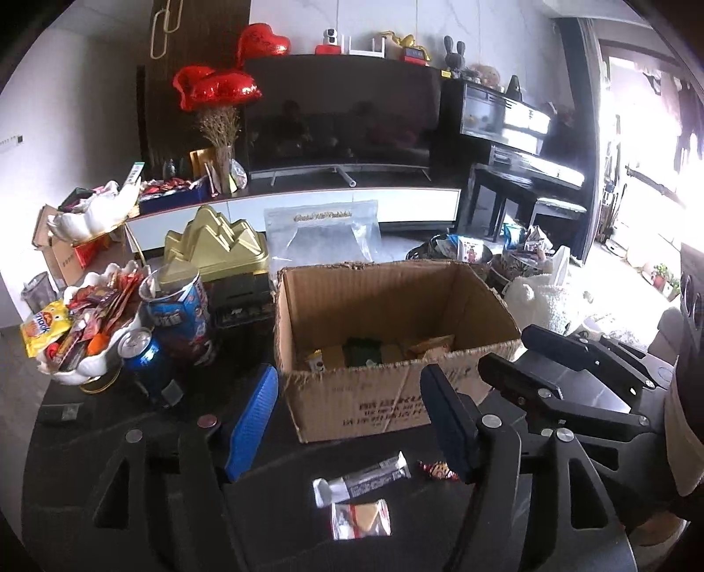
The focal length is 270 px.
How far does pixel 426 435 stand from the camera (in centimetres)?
29.7

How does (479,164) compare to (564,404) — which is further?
(479,164)

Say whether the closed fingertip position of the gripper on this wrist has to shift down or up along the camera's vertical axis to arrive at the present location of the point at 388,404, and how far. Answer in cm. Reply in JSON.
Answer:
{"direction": "down", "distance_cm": 6.7}

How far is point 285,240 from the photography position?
45.9cm

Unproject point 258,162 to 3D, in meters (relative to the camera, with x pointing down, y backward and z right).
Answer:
(-0.790, -1.362, -0.520)

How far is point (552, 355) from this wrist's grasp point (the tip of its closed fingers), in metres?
0.137

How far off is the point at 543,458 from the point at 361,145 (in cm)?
169.3

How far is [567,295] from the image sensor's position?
1.248 ft

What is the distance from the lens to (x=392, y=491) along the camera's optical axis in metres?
0.240

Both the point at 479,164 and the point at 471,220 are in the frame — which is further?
the point at 471,220

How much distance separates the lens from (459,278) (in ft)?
1.112

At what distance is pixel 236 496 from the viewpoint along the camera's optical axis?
0.223m

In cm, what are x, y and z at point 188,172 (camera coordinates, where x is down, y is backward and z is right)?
(-74.6, -126.0, -94.3)

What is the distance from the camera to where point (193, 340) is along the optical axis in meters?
0.335

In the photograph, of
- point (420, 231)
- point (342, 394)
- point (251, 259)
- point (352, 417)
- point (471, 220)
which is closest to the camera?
point (342, 394)

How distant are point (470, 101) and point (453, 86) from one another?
0.142m

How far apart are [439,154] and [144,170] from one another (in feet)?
6.402

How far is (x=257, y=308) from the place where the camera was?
0.382 m

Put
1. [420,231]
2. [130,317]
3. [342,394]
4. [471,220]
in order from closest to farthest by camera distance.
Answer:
[342,394]
[130,317]
[420,231]
[471,220]

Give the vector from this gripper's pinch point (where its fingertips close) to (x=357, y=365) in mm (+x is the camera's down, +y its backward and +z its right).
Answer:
(56, -231, 11)

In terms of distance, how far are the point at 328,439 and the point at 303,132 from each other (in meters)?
1.539

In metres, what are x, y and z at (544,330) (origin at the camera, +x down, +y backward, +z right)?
(0.021, -0.149, 0.134)

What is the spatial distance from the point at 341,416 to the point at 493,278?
50.9 centimetres

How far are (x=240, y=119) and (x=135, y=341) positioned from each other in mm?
1414

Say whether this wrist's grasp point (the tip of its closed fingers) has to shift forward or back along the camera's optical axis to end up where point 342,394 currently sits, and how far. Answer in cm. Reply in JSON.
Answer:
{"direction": "forward", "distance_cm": 8.9}

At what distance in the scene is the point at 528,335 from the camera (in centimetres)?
15.8

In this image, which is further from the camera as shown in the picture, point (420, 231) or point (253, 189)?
point (420, 231)
